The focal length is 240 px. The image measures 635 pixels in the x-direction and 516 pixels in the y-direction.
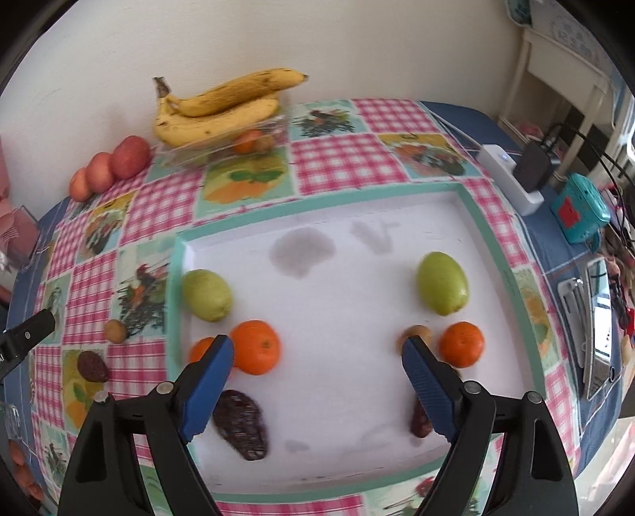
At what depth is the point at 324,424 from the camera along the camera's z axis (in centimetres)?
15.2

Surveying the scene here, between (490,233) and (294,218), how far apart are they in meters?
0.187

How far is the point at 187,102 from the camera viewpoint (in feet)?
0.755

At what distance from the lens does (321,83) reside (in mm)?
329

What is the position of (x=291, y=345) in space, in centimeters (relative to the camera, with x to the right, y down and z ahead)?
(-1.9, 5.5, 17.9)

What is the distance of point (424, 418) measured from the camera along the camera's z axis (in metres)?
0.133

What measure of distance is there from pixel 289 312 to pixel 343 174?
0.527 ft

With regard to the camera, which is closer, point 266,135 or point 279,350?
point 279,350

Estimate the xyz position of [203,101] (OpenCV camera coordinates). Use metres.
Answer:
(-0.148, -0.222, 0.234)

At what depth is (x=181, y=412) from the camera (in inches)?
2.37

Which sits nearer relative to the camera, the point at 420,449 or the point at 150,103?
the point at 420,449

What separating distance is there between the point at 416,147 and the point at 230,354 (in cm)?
32.9

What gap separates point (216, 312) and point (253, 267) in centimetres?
5.7

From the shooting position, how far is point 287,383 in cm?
16.7

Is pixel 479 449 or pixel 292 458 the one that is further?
pixel 292 458

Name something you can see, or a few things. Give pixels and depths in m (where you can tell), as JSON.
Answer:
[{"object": "dark wrinkled fruit", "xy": [241, 424], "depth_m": 0.132}, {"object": "tan fruit", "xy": [416, 332]}, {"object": "white tray", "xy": [370, 291], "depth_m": 0.194}]

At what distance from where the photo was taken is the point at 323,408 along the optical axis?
0.158 m

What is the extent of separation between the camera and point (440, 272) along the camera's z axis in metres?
0.162
